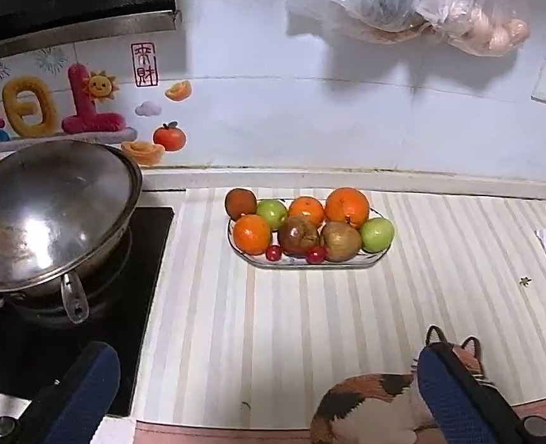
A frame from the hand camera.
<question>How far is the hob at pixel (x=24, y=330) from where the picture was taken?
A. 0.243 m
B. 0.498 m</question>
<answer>B. 0.498 m</answer>
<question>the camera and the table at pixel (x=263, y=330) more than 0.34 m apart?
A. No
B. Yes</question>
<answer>B. Yes</answer>
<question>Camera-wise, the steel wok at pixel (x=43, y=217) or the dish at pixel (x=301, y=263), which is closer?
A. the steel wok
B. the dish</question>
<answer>A. the steel wok</answer>
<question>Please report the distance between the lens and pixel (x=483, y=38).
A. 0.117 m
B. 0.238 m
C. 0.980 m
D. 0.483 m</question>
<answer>D. 0.483 m</answer>
